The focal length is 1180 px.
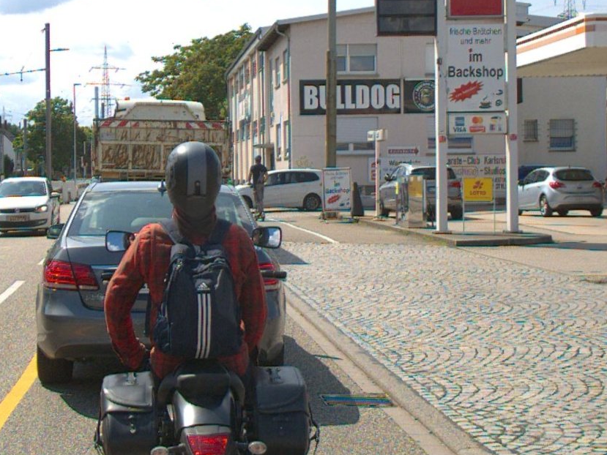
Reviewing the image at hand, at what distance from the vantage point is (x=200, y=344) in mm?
4578

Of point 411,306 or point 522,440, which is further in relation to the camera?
point 411,306

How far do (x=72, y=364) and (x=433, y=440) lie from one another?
9.25 ft

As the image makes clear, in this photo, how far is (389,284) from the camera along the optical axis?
16.1 meters

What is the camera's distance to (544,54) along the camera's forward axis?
3249 cm

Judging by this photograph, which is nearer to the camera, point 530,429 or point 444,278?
point 530,429

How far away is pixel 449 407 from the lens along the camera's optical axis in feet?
26.6

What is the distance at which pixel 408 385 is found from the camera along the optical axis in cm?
880

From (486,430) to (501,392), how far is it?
101 centimetres

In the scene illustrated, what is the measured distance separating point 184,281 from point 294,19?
45.6m

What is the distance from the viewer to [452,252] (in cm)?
2174

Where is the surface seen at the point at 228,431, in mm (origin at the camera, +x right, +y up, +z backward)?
(-293, -748, -4577)

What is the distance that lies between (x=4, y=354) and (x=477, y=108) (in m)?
17.7

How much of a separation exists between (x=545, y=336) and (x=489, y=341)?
501mm

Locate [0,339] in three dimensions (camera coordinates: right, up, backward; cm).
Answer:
(-288, -101, -1106)

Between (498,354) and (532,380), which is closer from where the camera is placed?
(532,380)

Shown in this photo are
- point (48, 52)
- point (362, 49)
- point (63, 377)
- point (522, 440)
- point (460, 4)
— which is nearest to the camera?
point (522, 440)

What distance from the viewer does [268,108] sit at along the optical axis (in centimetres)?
5946

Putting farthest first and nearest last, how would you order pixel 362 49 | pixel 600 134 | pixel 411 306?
pixel 600 134 > pixel 362 49 > pixel 411 306

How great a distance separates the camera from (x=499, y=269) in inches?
694

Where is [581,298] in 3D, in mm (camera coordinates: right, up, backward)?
(3143, -763, -13877)

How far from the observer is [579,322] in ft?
38.6

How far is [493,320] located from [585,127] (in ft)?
169
